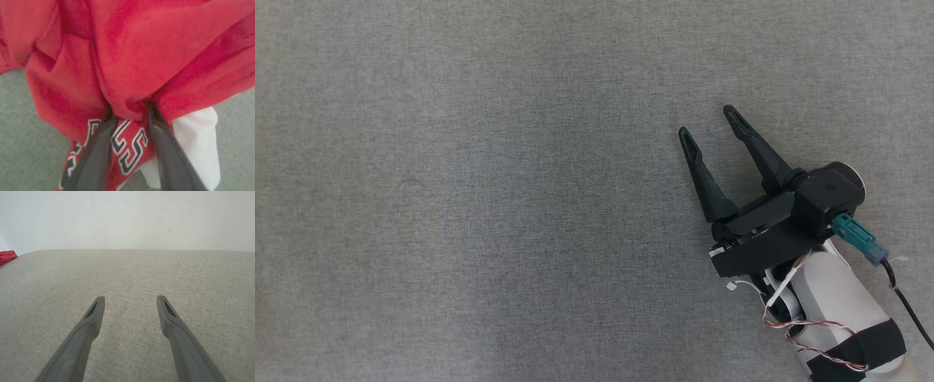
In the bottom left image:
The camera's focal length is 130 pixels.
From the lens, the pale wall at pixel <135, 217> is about 44.3cm away.
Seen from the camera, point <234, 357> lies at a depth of 7.8cm.
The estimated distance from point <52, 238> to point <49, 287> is 60.2cm.
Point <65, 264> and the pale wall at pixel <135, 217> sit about 28.8cm from each other.
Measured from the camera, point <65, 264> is 27.9cm away.
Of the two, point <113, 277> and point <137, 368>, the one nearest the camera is point <137, 368>.
